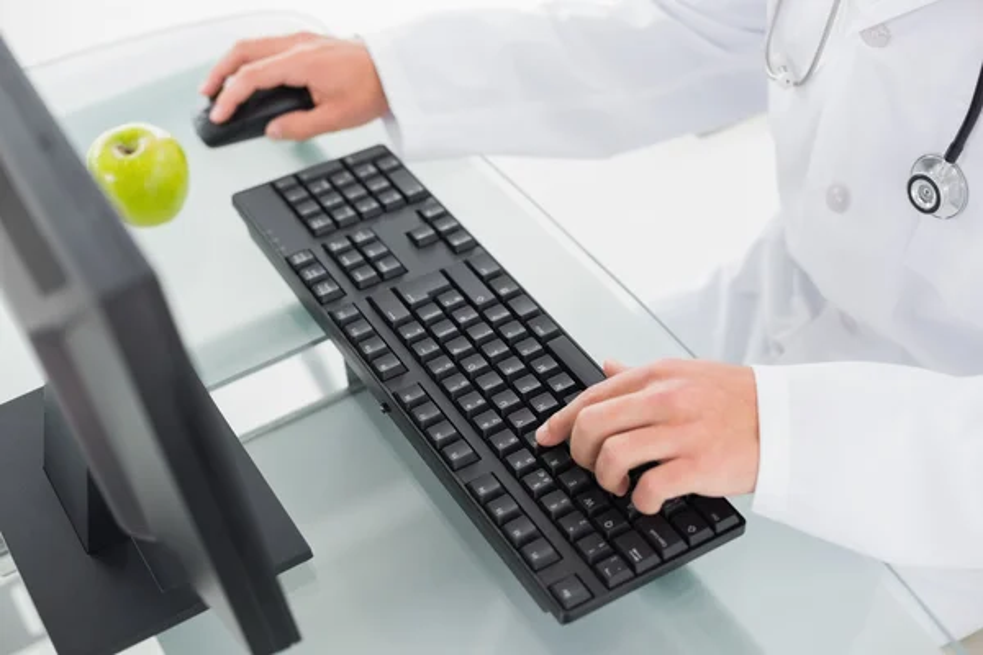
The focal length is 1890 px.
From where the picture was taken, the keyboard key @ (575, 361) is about 4.3ft away.
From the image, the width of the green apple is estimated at 0.2ft.
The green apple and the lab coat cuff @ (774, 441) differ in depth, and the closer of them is the lab coat cuff.
